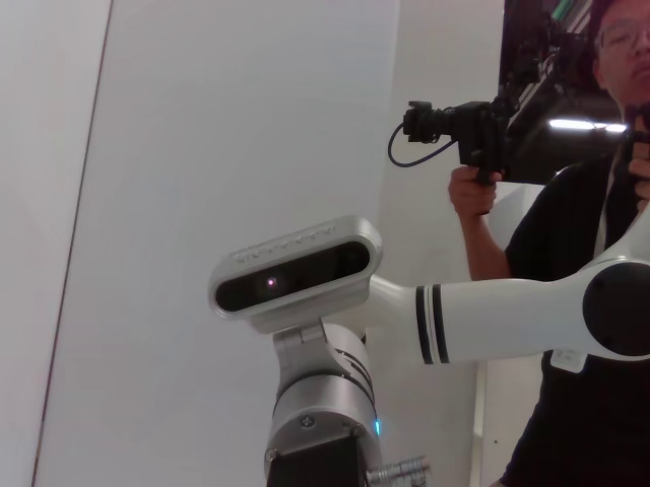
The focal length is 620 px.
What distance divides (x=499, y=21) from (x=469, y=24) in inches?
3.62

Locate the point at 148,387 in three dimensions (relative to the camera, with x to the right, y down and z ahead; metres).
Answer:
(-0.216, 0.180, 0.794)

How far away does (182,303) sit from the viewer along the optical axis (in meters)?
0.816

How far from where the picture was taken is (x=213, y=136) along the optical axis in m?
0.861

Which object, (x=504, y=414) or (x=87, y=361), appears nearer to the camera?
(x=87, y=361)

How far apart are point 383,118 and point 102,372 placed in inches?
20.08

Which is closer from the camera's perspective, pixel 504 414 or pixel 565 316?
pixel 565 316

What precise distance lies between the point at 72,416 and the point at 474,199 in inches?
24.77

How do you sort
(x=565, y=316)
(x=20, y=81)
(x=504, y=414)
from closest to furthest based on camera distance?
(x=565, y=316), (x=20, y=81), (x=504, y=414)

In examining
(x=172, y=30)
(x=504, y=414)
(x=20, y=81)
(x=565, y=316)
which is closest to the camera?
(x=565, y=316)

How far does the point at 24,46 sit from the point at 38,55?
0.029 metres

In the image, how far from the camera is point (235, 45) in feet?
2.906

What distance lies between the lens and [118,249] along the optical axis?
0.824 meters

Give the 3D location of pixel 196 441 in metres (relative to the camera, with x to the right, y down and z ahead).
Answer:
(-0.153, 0.247, 0.784)

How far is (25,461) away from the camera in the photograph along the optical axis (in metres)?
0.736

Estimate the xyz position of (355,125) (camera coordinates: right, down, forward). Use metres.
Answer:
(0.053, -0.171, 0.874)

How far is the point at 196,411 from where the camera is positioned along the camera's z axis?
2.595 feet

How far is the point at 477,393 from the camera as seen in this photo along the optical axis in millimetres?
1683

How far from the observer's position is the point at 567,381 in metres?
0.956

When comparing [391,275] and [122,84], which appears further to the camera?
[391,275]

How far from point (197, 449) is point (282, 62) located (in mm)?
539

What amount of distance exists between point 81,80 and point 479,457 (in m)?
1.353

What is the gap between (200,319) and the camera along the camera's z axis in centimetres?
81.3
